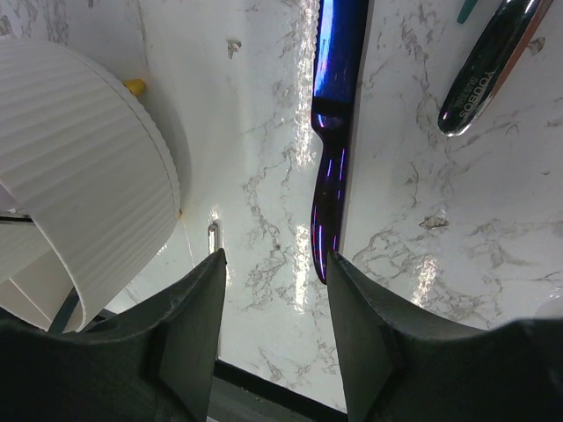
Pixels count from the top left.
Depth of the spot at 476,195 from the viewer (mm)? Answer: approx. 152 mm
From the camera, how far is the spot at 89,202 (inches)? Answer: approx. 5.8 in
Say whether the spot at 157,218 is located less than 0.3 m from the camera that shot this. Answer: yes
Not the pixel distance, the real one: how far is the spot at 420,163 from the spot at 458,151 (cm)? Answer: approx. 1.6 cm
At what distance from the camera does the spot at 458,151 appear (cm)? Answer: approx. 14.5 cm
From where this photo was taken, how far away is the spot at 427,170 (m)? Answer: approx. 0.155 m
